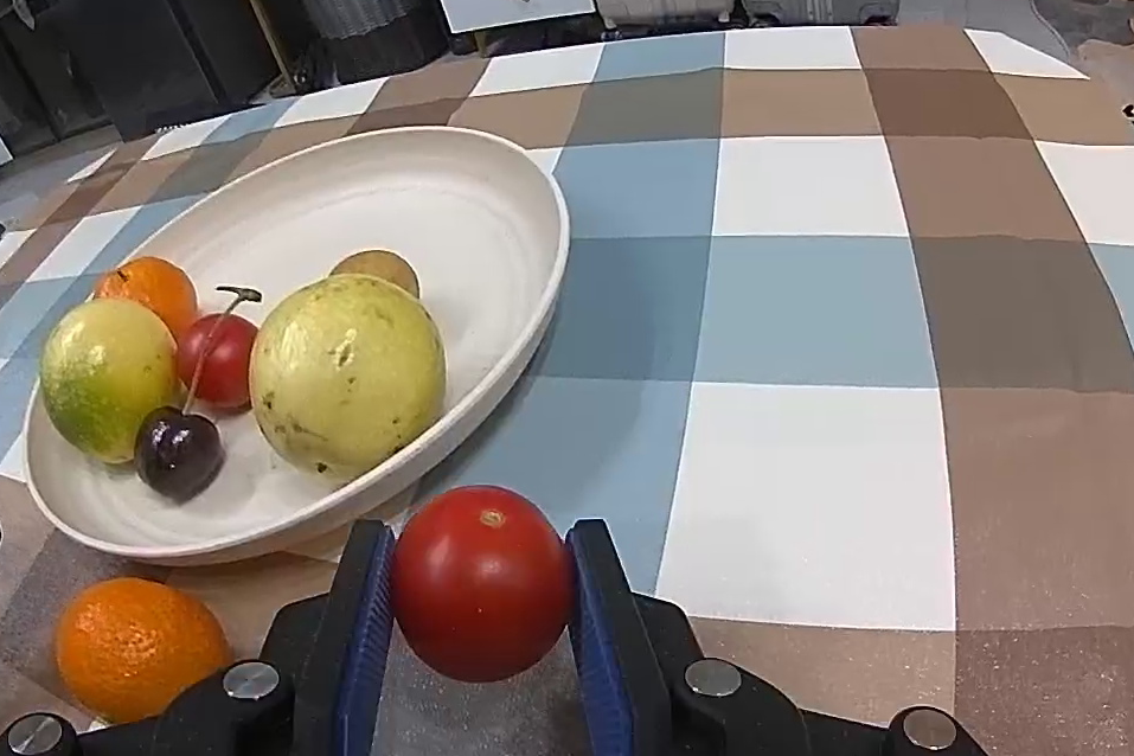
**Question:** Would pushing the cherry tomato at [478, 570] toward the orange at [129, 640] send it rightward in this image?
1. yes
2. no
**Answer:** 2

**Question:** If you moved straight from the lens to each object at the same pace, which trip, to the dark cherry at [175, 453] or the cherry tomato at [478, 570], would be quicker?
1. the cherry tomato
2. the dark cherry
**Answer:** 1

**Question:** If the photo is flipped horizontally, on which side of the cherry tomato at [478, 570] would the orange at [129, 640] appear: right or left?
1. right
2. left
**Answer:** 1

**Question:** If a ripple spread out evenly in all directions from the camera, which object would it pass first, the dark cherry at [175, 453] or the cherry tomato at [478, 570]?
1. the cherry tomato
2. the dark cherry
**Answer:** 1

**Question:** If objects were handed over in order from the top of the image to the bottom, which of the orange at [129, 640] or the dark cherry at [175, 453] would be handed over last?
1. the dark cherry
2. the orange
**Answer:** 2

